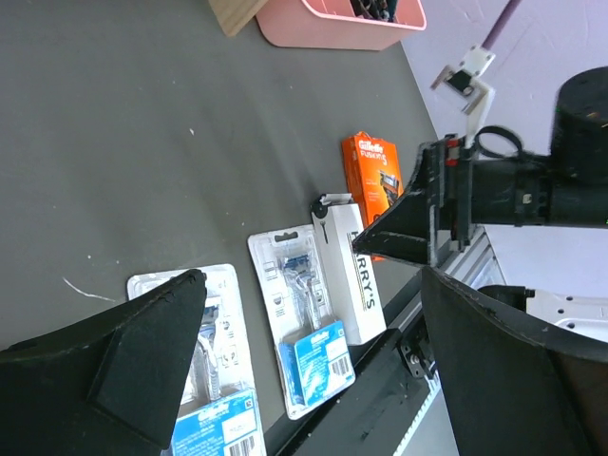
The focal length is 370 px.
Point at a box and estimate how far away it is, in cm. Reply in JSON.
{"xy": [336, 216], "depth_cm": 43.8}
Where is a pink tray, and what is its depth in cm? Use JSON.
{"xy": [326, 24], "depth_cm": 45.0}
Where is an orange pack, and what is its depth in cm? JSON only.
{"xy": [374, 180], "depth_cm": 52.5}
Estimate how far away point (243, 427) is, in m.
0.328
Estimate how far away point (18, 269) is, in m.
0.259
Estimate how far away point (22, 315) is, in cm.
25.6
